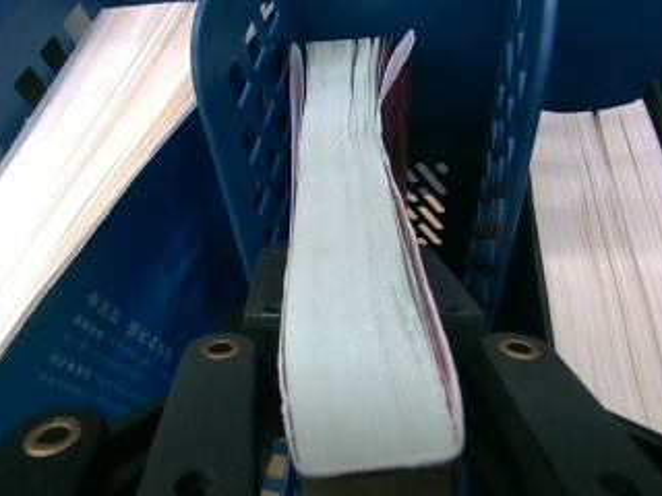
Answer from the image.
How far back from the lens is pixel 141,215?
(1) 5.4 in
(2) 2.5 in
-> (1) 5.4 in
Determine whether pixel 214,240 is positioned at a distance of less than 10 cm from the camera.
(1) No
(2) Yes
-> (1) No
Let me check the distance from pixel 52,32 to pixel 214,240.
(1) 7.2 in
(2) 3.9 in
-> (2) 3.9 in
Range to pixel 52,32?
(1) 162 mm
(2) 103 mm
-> (1) 162 mm
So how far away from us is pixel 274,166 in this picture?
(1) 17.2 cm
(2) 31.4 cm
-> (1) 17.2 cm
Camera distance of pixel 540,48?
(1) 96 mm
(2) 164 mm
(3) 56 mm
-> (1) 96 mm
